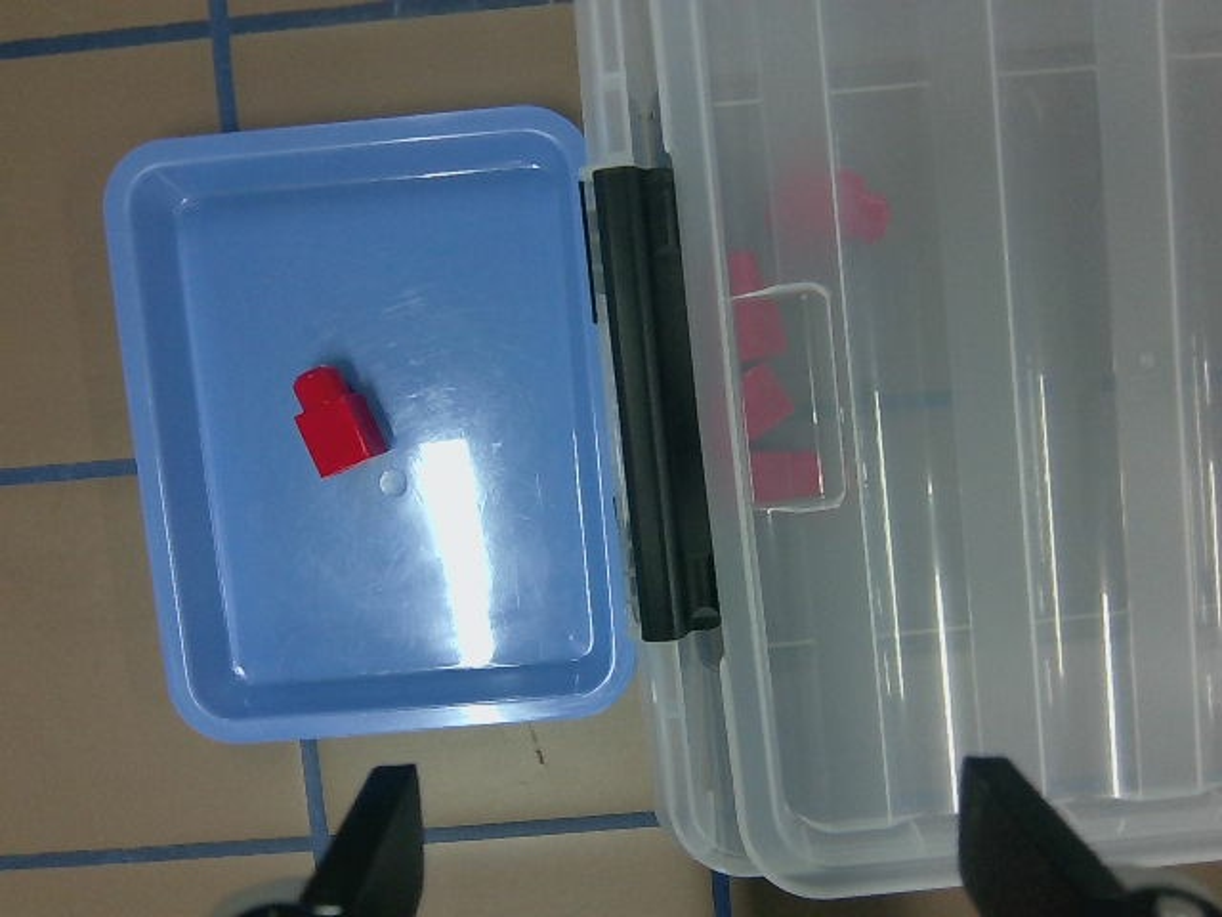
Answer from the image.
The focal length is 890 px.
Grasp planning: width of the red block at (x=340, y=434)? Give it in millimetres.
39 mm
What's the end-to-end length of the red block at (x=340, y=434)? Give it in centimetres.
5.7 cm
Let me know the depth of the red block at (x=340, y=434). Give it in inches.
18.9 in
